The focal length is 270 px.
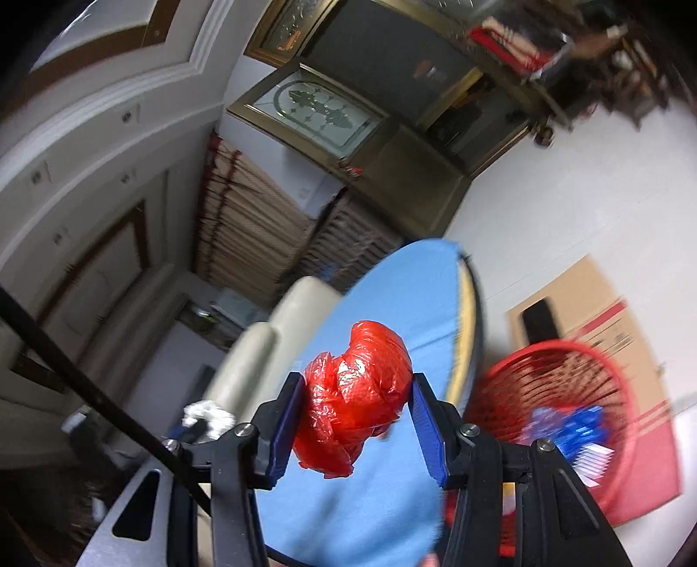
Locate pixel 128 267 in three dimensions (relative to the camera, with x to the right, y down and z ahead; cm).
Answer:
(-294.6, -52.3, 263.4)

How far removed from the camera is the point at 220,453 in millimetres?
64

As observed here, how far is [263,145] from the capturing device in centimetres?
243.1

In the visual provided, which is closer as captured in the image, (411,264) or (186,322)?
(411,264)

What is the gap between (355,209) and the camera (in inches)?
84.18

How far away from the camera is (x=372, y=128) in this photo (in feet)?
6.064

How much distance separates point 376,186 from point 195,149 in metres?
2.243

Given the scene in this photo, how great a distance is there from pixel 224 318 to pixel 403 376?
179.26 inches

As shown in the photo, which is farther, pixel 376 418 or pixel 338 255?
pixel 338 255

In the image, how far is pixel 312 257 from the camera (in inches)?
101.84

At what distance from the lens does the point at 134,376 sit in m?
3.067

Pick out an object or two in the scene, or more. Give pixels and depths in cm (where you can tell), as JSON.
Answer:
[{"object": "bunched red plastic bag", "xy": [357, 392], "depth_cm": 10.7}, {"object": "basket", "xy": [562, 392]}]

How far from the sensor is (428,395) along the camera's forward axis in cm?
10.3

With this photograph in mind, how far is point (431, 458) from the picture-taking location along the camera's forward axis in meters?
0.077

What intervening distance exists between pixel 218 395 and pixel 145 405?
3.616 metres

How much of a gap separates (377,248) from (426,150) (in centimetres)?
99.4

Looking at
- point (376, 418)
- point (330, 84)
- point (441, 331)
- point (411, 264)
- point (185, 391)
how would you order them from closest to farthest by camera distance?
point (376, 418), point (441, 331), point (411, 264), point (330, 84), point (185, 391)

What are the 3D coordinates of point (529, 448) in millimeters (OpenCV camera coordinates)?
(61, 48, 67)
